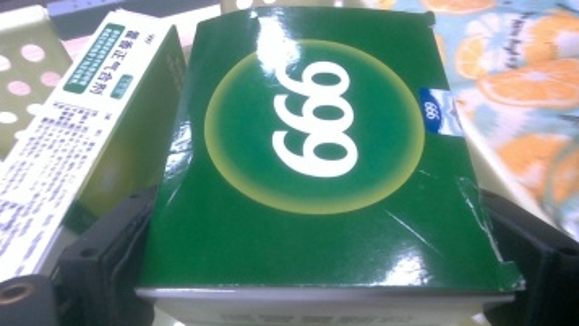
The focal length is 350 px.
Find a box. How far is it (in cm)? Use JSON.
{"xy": [320, 240], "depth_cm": 6.5}
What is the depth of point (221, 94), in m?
0.082
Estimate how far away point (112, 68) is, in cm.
13.1
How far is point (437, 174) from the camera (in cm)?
7.2
